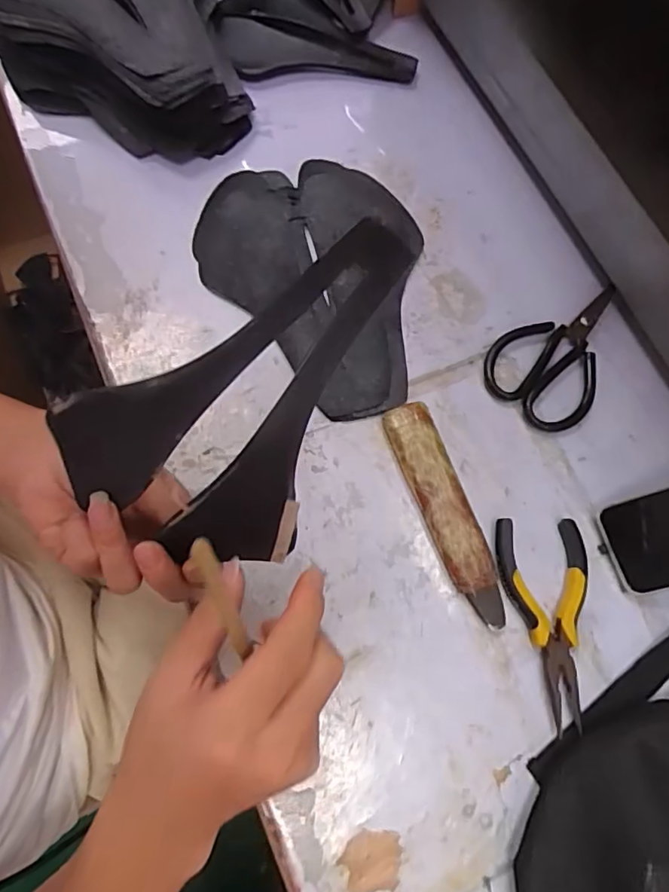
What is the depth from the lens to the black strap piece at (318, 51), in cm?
58.0
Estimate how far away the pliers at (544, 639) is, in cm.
41.8
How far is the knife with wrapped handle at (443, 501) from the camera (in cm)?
44.0
